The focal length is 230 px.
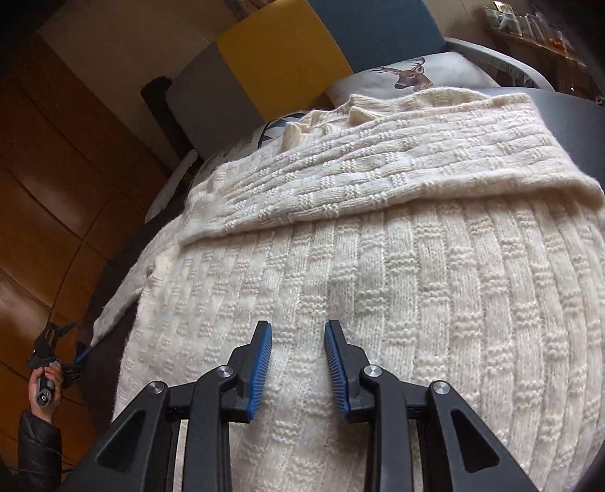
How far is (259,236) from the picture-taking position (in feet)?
0.63

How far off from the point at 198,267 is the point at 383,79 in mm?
633

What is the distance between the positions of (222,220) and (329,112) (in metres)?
0.22

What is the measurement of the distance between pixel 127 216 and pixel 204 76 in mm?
873

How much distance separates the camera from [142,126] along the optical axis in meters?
1.05

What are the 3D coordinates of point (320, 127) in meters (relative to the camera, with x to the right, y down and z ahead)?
(0.029, -0.170, 0.255)

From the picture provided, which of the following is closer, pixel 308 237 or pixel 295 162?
pixel 308 237

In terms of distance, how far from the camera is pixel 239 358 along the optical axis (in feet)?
0.28

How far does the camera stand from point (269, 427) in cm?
10.3

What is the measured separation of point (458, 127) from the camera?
0.14m

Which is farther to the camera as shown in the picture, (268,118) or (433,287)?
(268,118)

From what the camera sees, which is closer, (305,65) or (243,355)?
(243,355)

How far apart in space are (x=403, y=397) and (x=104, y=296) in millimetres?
767

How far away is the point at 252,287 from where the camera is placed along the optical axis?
16.5 cm

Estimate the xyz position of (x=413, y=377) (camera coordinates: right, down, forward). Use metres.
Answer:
(0.051, 0.050, 0.085)

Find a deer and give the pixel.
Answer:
(412, 76)

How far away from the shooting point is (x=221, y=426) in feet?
0.17

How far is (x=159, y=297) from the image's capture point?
0.23m
